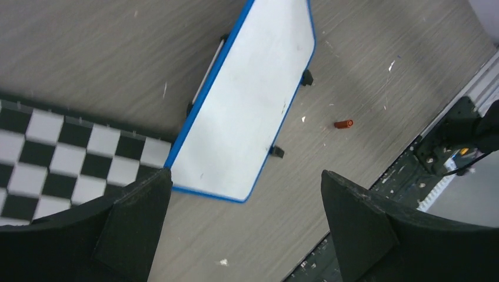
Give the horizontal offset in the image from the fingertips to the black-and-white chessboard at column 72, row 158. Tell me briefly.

I'd say 23.8 cm left.

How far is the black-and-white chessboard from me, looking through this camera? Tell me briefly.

It's about 34.1 cm away.

